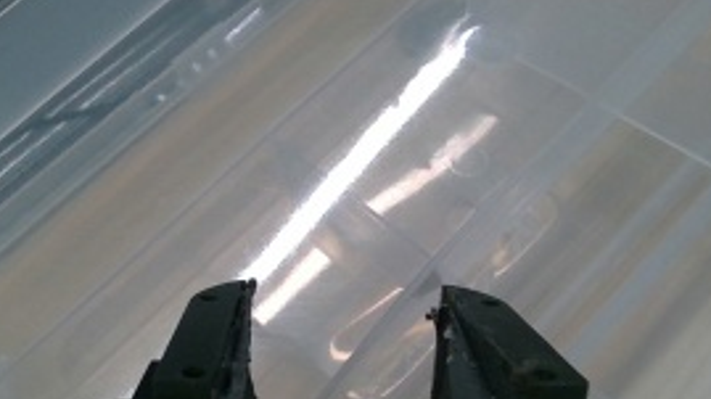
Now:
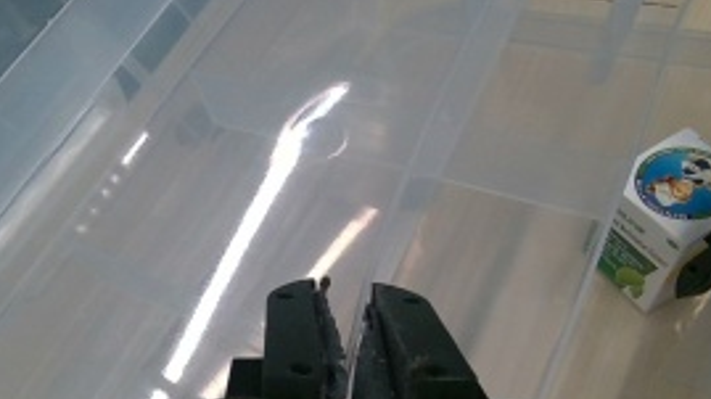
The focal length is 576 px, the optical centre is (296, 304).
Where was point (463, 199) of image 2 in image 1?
out of view
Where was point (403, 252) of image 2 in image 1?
[697, 295]
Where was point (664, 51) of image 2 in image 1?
out of view
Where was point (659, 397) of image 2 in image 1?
out of view
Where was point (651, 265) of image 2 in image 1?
out of view
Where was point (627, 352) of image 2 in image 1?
out of view
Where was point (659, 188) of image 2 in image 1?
out of view
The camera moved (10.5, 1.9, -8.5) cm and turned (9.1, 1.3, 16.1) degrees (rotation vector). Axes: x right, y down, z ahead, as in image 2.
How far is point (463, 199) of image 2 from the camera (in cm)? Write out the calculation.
Match in image 1: out of view, so can't triangulate
Depth ≈ 34.6 cm
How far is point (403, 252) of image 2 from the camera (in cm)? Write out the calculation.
Match in image 1: (697, 295)
Lens distortion: small
Without the rotation = (697, 295) rotated by (-9.1, -1.3, -16.1) degrees = (671, 278)
Parallax in x = 671 - 403 = 268 px
Pixels from centre = 671 - 296 = 375 px
Depth = (focal length * move right - pixels from centre * move ahead) / parallax = (576 * 10.5 - 375 * (-8.5)) / 268 = (6048 - (-3187.5)) / 268 = 9235.5 / 268 = 34.5 cm
